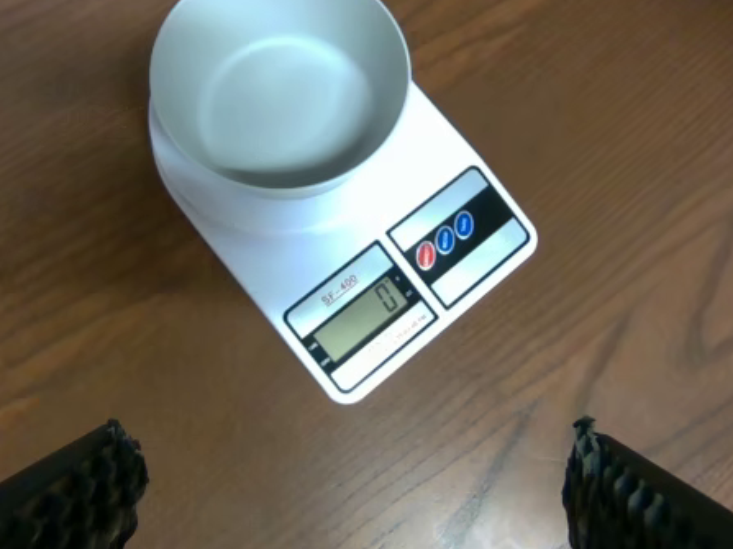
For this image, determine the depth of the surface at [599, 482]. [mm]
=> 90mm
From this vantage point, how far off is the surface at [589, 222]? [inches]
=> 13.0in
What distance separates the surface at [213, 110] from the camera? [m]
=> 0.282m
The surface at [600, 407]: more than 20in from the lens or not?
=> No
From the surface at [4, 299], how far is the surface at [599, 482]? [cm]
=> 31.9cm
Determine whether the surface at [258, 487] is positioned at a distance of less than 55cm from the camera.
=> Yes
